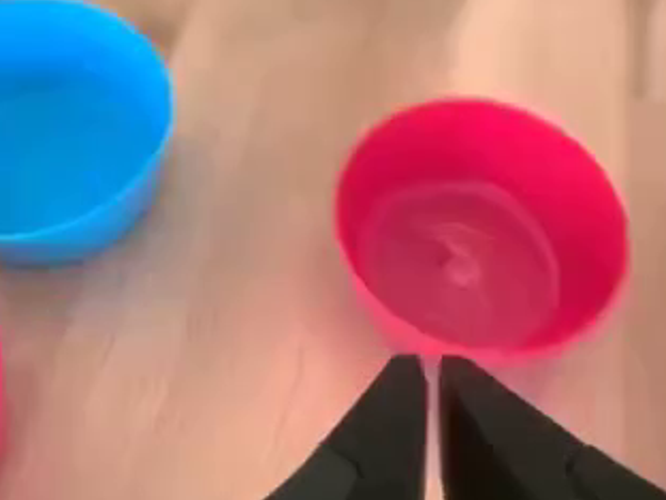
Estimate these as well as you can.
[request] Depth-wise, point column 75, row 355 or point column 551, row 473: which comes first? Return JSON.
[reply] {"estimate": "point column 551, row 473"}
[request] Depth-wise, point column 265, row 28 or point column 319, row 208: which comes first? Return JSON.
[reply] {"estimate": "point column 319, row 208"}
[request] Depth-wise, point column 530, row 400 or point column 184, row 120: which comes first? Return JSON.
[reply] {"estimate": "point column 530, row 400"}
